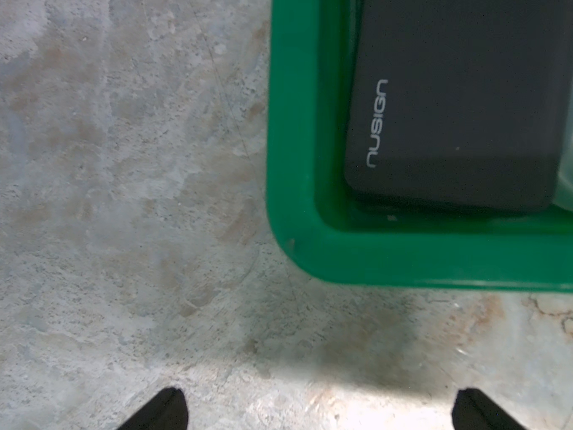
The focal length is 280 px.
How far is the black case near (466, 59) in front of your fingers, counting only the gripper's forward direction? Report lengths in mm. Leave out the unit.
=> 48
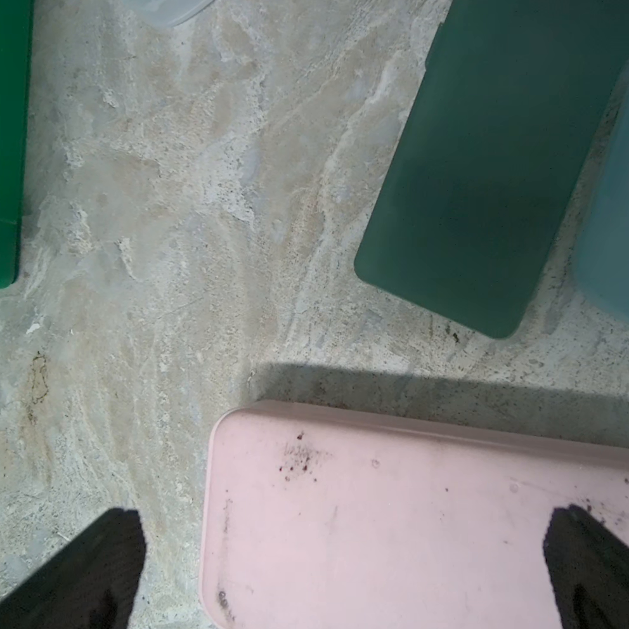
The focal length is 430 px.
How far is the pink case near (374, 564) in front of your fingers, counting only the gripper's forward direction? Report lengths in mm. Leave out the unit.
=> 38
